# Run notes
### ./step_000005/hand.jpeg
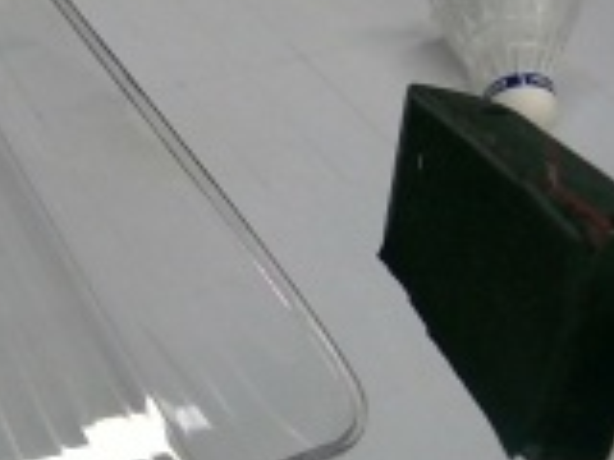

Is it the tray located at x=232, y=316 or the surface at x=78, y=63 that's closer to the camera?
The tray located at x=232, y=316
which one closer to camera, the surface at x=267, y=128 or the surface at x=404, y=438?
The surface at x=404, y=438
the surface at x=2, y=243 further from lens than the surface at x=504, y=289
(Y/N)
Y
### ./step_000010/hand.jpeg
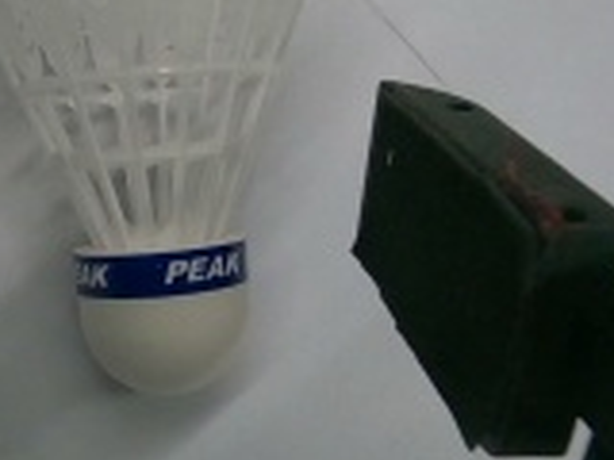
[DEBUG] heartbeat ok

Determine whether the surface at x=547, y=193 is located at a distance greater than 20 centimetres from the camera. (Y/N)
N
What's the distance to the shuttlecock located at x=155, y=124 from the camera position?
11 centimetres
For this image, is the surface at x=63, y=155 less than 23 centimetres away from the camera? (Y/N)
Y
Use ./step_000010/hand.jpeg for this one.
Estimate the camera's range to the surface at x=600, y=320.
9 centimetres
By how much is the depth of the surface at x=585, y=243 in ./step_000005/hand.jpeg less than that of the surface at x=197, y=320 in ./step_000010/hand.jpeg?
3 centimetres
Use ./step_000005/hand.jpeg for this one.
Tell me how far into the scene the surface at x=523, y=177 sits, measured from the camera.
9 centimetres
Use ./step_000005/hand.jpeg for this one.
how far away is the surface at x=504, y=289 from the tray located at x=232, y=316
9 centimetres
